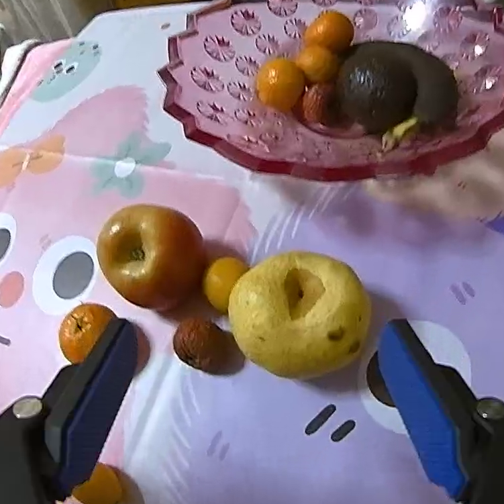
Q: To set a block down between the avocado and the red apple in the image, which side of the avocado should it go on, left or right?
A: left
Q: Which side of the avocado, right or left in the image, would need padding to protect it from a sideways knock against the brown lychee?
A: left
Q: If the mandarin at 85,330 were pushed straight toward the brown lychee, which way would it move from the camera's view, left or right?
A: right
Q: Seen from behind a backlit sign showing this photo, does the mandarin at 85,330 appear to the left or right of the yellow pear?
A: right
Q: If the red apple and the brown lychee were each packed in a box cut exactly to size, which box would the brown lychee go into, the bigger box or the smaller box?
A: the smaller box
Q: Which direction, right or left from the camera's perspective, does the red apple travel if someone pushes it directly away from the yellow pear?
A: left
